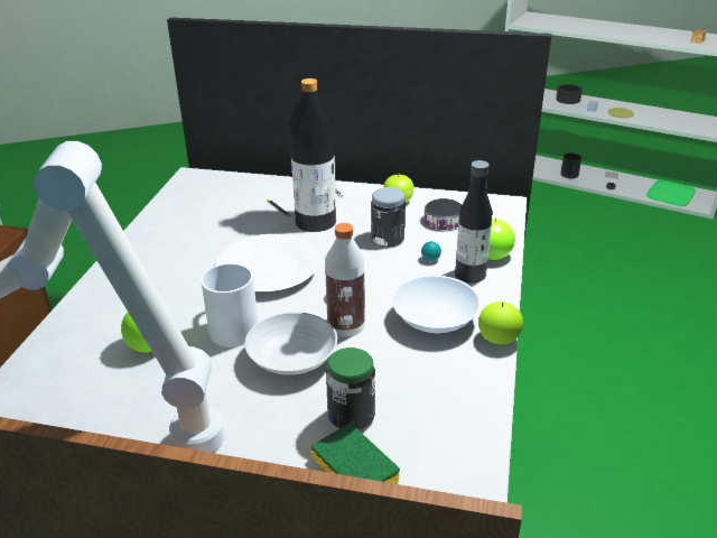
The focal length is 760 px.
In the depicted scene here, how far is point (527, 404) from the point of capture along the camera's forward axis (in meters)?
2.110

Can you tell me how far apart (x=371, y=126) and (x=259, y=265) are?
0.482m

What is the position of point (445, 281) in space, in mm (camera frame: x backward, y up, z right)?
(-1369, -23, 157)

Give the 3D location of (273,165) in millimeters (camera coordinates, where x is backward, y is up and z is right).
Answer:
(-1864, 257, -209)

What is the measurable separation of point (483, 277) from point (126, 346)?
0.659 m

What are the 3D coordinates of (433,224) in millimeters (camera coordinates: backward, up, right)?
(-1577, 92, 155)

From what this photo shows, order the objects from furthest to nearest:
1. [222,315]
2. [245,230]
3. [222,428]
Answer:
[245,230], [222,315], [222,428]

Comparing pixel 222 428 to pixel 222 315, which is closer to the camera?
pixel 222 428

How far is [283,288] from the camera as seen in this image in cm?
137.7

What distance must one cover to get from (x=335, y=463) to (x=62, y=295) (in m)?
1.827

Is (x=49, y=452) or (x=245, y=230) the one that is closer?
(x=49, y=452)

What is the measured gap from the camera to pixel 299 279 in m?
1.410

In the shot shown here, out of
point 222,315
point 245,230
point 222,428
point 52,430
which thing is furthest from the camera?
point 245,230

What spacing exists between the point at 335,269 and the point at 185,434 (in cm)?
35.0

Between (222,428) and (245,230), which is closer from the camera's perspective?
(222,428)

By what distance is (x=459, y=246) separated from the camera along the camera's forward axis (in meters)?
1.395

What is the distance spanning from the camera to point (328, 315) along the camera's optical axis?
4.231ft

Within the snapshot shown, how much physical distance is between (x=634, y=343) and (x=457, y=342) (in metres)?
1.245

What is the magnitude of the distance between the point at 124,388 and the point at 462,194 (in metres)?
0.874

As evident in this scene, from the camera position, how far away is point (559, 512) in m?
1.808

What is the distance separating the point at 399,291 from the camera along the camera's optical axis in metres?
1.342

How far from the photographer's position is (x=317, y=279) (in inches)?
56.59

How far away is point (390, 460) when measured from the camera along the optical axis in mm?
1035
